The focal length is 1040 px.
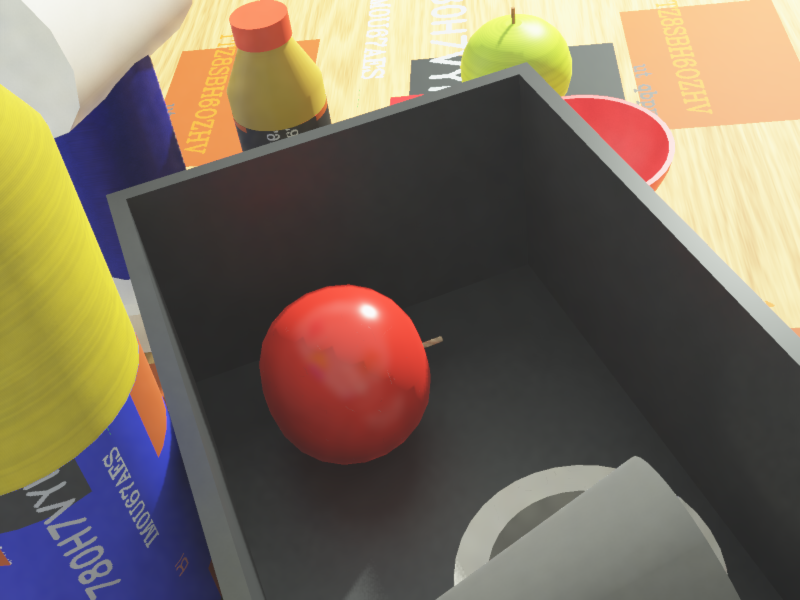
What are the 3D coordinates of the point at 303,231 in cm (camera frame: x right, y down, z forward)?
(-4.5, -3.2, 48.7)

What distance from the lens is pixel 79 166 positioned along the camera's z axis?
48.7cm

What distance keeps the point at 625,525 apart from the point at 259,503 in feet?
0.65

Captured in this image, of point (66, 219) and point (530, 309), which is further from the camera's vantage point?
point (530, 309)

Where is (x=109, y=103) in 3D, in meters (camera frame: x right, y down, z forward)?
(-0.131, -0.089, 0.469)

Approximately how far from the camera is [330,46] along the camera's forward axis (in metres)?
0.76

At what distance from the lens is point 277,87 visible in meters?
0.53

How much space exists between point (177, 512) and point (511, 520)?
13.7 centimetres

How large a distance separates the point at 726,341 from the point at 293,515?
0.657 feet

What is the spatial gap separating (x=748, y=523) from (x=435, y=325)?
0.19 metres

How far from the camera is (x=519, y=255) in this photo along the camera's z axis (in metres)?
0.55

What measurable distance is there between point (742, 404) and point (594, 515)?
0.09m

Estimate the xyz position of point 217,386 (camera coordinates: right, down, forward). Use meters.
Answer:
(-0.091, 0.043, 0.518)

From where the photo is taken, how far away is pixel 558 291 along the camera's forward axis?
52.5cm

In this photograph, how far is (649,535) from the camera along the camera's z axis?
0.31 m

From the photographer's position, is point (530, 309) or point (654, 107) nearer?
point (530, 309)

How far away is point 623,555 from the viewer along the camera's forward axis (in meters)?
0.31

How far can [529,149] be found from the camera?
49.6 cm

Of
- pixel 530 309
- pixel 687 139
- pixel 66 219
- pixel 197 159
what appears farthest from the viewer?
pixel 197 159

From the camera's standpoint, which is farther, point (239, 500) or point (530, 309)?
point (530, 309)

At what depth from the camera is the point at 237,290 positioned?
495mm

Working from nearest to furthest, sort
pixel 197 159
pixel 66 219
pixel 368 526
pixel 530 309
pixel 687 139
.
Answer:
pixel 66 219
pixel 368 526
pixel 530 309
pixel 687 139
pixel 197 159
